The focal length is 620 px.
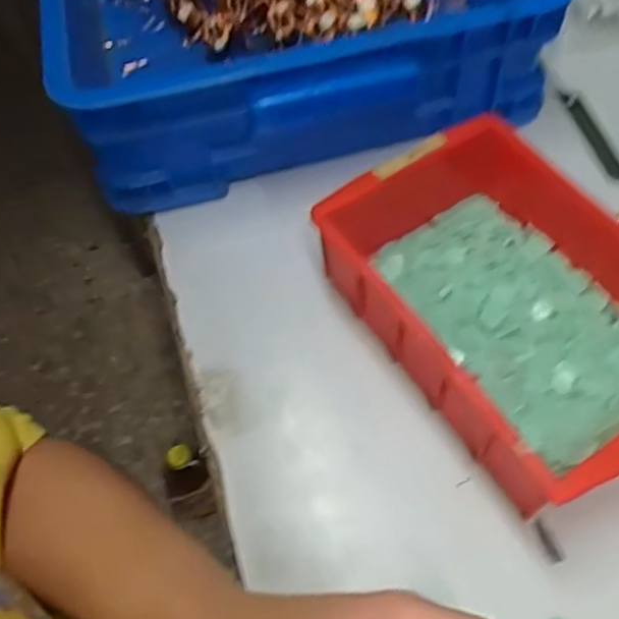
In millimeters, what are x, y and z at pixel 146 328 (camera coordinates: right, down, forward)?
(-318, 38, 1217)

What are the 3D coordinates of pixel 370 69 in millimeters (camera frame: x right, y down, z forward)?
(37, -143, 375)

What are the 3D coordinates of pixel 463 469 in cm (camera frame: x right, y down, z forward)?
(8.2, 8.5, 32.2)

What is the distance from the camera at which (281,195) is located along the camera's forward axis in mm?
441

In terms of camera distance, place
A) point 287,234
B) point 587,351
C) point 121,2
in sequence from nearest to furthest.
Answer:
point 587,351 → point 287,234 → point 121,2

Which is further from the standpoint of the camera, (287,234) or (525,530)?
(287,234)

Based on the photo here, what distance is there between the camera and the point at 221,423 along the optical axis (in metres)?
0.35

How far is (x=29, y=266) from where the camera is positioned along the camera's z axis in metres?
1.34

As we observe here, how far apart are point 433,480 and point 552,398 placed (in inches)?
3.04

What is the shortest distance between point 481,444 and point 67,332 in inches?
43.40

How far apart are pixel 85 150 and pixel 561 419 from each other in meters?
1.58

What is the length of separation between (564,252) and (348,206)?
0.14 meters

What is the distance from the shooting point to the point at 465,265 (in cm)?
37.4

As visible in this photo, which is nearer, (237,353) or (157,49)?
(237,353)

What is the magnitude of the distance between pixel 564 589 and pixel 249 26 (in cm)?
43.4

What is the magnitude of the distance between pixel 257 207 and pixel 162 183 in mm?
66

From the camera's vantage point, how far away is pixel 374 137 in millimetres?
437

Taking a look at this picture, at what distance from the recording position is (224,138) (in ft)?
1.30

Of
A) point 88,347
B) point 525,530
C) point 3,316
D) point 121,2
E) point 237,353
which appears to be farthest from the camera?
point 3,316

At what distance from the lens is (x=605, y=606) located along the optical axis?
28.1 centimetres

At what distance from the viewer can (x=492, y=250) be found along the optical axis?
14.91 inches

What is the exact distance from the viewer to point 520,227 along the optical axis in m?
0.38

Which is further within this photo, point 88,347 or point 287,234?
point 88,347
